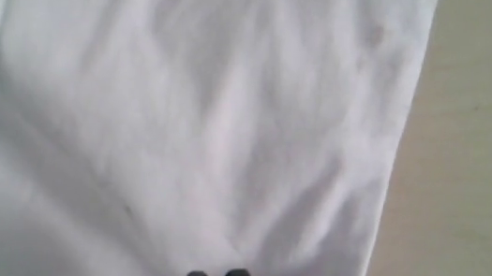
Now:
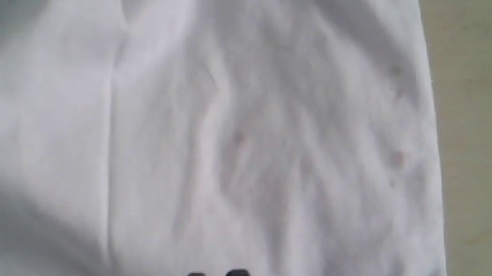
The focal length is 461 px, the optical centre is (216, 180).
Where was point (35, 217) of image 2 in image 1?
out of view
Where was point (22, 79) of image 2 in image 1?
out of view
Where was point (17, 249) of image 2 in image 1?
out of view
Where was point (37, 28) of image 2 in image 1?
out of view
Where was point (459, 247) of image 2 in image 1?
out of view
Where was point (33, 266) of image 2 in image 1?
out of view
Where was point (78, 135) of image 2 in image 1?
out of view
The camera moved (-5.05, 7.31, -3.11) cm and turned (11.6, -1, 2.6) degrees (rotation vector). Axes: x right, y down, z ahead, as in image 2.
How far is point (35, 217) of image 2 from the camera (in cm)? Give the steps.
Same point in image 1: out of view, so can't triangulate
Depth ~ 19.2 cm
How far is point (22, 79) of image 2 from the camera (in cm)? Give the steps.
Same point in image 1: out of view, so can't triangulate
Depth ~ 20.1 cm
